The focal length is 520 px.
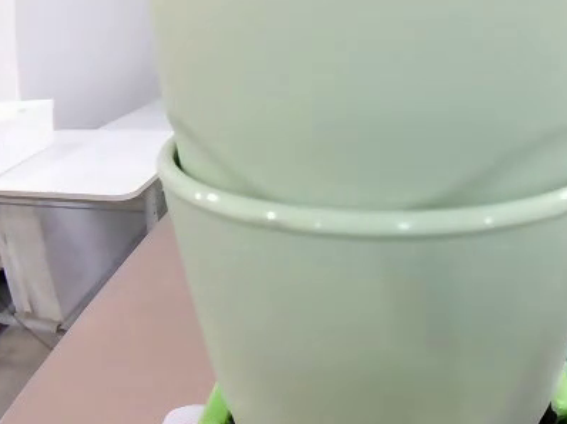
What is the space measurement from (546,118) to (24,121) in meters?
1.563

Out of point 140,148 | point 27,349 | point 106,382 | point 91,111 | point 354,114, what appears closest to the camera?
point 354,114

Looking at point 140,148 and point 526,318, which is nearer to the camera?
point 526,318

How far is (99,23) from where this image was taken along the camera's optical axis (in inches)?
91.02

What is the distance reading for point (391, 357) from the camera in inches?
2.84

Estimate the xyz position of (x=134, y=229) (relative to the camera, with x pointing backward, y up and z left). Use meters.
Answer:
(-2.876, -0.104, 0.854)

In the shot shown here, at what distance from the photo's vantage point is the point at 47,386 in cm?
52.5

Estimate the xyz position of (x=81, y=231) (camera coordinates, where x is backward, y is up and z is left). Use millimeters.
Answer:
(-2286, -92, 942)

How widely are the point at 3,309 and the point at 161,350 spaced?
1.990m

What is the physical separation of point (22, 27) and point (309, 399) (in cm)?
206.0

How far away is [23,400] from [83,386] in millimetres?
73

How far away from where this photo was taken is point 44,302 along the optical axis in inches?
81.87

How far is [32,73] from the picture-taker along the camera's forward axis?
1827mm

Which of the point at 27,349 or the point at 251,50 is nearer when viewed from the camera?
the point at 251,50

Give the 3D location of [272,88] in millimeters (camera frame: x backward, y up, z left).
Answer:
(-62, 15, 1)

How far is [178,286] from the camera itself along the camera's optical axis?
74.4 centimetres

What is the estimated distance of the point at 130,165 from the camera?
4.321ft

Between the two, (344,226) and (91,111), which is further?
(91,111)

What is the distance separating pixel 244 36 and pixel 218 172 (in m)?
0.020

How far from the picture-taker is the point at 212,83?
0.065 metres

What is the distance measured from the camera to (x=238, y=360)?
0.280 feet

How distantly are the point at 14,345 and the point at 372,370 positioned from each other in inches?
90.98

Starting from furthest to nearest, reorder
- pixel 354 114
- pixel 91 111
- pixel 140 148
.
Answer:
pixel 91 111
pixel 140 148
pixel 354 114
